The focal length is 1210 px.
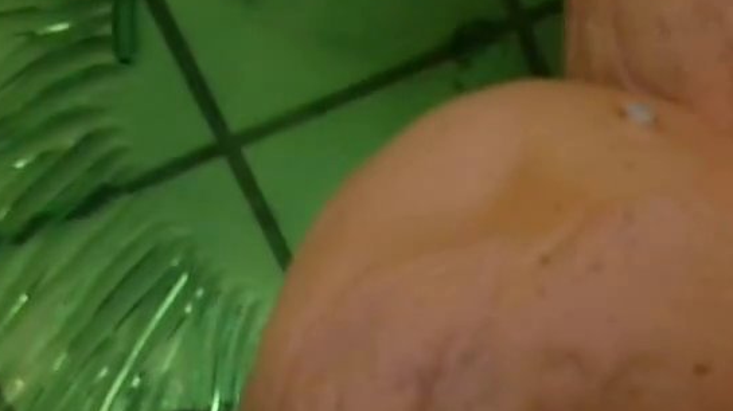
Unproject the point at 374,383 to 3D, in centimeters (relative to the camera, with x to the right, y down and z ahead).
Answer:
(0.1, 1.3, 9.1)

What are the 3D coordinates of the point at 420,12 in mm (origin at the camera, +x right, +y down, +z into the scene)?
(8, -29, 180)

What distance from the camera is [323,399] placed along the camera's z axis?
0.307 ft

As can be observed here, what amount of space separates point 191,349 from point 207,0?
54 mm

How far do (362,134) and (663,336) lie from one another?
99mm

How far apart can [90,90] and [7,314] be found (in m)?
0.036

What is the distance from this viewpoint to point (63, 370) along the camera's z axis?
0.191m

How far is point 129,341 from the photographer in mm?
192

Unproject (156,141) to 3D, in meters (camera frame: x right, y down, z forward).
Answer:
(-0.030, -0.009, 0.183)

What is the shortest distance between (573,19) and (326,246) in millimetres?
64

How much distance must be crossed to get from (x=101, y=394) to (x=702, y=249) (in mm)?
123

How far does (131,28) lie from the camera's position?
0.178m

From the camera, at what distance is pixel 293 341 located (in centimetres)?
9.8

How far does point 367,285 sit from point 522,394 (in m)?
0.015

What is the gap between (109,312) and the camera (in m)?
0.190

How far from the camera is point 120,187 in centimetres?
18.4

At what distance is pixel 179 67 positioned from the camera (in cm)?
17.9

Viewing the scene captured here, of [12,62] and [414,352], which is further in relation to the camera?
[12,62]

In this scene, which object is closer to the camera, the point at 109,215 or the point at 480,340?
the point at 480,340

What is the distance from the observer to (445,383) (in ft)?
0.293

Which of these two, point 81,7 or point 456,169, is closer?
point 456,169
